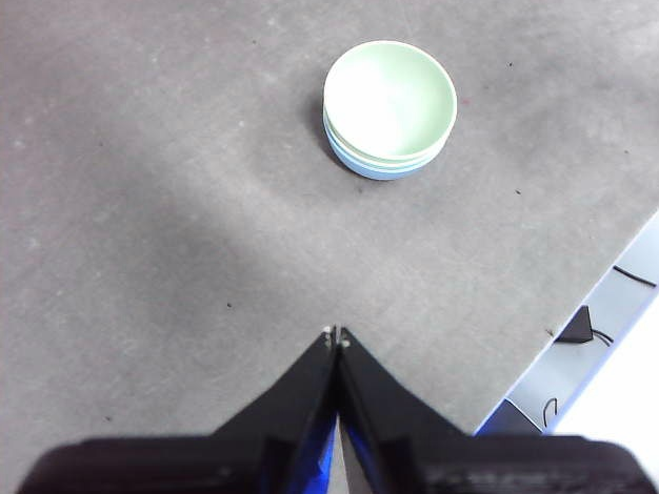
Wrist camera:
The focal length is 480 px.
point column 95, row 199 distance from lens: 52.4 cm.
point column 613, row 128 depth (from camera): 59.9 cm.
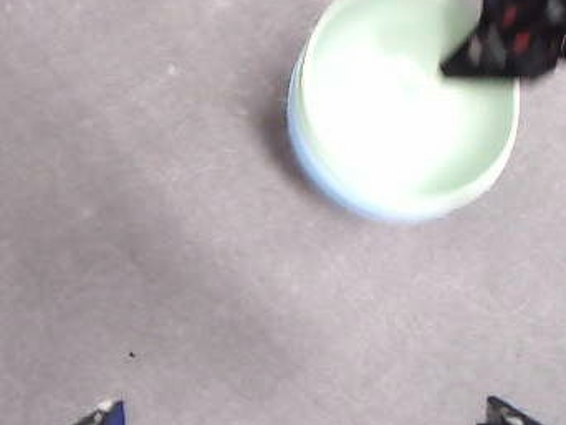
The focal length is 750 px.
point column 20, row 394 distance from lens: 46.2 cm.
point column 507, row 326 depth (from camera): 51.1 cm.
